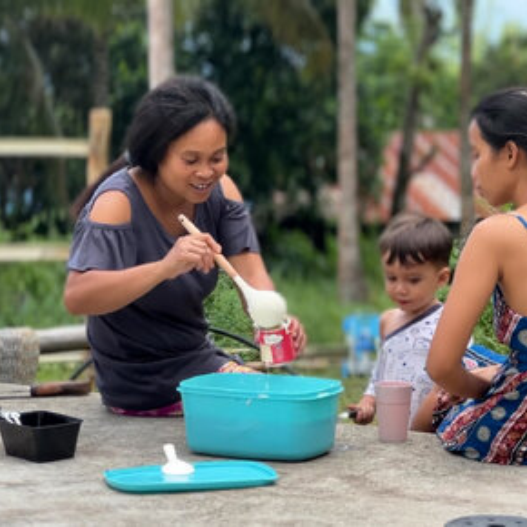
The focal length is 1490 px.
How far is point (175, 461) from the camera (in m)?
3.613
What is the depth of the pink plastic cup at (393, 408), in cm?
419.1
